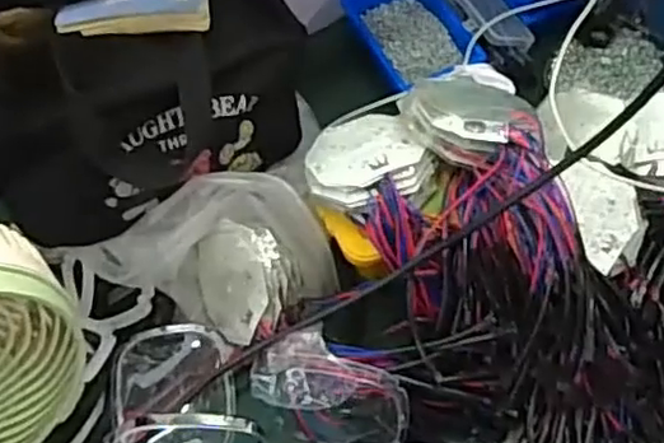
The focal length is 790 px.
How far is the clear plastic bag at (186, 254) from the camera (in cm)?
64.6
